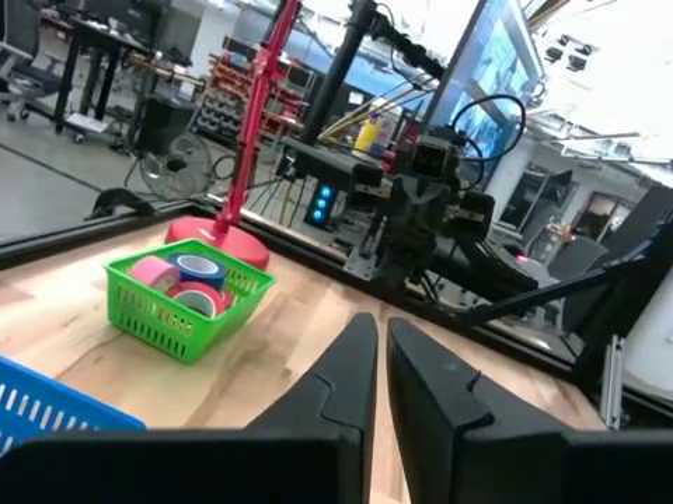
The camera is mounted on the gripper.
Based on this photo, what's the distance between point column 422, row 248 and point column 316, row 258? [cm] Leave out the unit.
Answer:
19
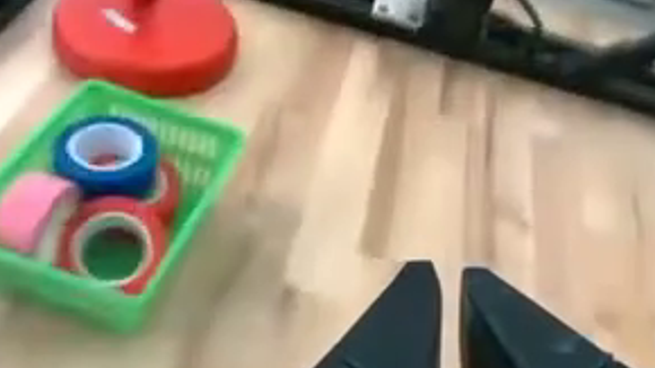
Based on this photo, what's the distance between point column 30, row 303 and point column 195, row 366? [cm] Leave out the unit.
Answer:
11
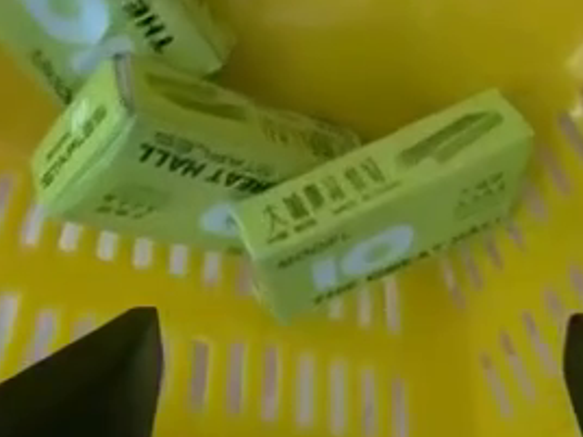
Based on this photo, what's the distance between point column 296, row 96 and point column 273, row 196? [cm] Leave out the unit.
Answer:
3
